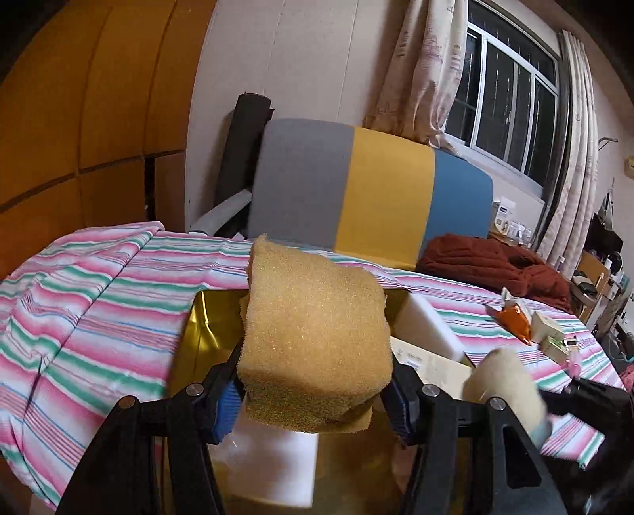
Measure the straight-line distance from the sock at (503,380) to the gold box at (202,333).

about 27.6 cm

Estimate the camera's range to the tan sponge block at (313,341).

about 8.7 cm

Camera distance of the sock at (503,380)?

about 8.1 cm

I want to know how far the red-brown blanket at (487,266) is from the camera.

about 50.4 cm

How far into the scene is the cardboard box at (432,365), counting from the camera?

about 18.8 cm

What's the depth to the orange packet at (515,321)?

about 35.3 cm

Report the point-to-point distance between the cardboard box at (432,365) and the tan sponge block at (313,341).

about 15.7 cm

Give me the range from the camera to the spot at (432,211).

about 94.3 cm

